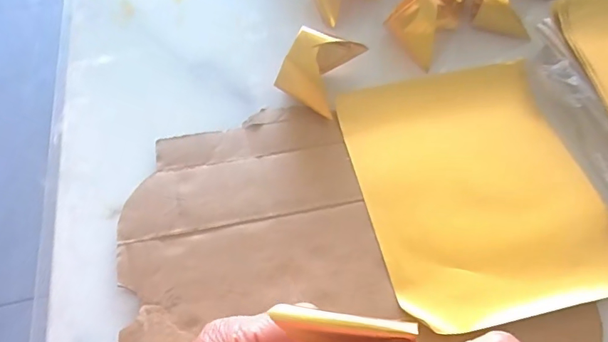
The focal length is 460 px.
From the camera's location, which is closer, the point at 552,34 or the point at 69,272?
the point at 69,272

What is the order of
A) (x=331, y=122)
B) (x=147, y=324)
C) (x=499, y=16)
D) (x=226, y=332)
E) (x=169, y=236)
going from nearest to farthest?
1. (x=226, y=332)
2. (x=147, y=324)
3. (x=169, y=236)
4. (x=331, y=122)
5. (x=499, y=16)

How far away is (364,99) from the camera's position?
405mm

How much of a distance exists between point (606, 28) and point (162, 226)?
41.9 cm

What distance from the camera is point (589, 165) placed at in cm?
37.4

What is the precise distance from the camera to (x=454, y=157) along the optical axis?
37.5cm

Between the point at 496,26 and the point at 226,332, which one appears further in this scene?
the point at 496,26

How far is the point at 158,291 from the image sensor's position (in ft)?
1.043

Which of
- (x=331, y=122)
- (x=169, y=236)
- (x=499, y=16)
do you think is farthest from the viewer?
(x=499, y=16)

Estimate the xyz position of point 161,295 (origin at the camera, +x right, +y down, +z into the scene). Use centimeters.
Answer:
(-9.7, 8.5, 31.7)

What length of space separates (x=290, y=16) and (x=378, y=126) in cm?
17.0

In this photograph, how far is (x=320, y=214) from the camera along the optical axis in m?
0.354

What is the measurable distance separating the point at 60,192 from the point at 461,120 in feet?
1.093

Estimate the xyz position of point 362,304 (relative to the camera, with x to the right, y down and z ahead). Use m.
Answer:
(0.040, 0.091, 0.315)

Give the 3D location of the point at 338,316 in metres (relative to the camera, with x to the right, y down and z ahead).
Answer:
(0.014, 0.060, 0.190)

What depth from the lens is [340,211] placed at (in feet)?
1.167

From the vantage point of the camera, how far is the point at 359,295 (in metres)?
0.319

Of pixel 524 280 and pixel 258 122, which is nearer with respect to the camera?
pixel 524 280

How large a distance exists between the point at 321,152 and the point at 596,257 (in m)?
0.215

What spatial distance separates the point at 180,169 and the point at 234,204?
0.182 feet

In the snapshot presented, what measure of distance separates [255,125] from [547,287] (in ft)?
0.839

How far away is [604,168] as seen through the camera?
36.2 centimetres

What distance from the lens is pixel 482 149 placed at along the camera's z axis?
376 millimetres
